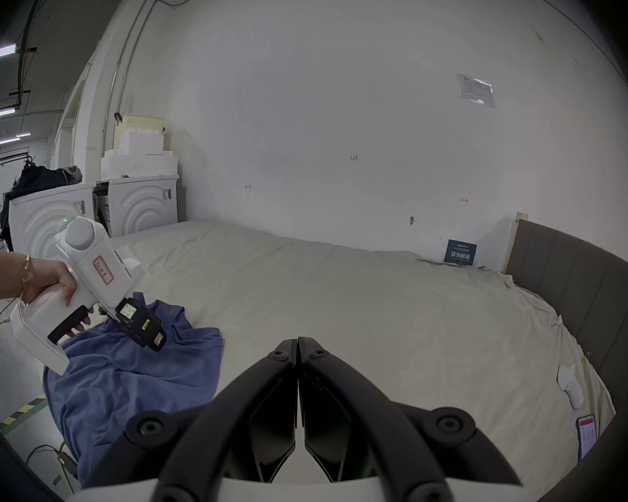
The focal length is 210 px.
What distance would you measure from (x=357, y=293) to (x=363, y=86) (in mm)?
1039

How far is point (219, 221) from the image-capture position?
1369 mm

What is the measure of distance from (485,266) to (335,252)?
0.85 m

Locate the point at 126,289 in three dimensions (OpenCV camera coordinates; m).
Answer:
(-0.249, 0.052, 0.205)

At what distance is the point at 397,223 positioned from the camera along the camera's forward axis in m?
1.03

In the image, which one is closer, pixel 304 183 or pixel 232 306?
pixel 232 306

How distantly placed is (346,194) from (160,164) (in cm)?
128.6

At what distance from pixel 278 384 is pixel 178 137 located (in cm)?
194.3

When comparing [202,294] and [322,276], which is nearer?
[202,294]

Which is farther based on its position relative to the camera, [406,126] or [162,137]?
[162,137]

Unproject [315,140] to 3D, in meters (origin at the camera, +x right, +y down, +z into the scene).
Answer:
(0.014, -0.597, 1.048)

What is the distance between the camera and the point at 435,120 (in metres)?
0.82

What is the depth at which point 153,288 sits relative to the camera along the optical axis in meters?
0.47

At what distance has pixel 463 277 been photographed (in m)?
0.74

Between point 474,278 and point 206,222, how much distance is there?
153.9 centimetres

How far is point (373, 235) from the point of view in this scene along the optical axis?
3.565 ft

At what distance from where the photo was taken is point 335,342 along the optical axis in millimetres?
391

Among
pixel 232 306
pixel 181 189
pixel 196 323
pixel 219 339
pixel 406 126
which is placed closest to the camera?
pixel 219 339

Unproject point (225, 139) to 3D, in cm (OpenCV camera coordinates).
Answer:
(-58.4, -75.3, 120.5)

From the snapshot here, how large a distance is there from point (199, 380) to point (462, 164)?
1.28m

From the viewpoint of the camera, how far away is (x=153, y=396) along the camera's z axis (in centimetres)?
19.3

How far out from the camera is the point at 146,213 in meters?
1.08

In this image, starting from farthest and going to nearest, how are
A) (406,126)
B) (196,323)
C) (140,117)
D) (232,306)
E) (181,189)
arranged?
(181,189) → (140,117) → (406,126) → (232,306) → (196,323)
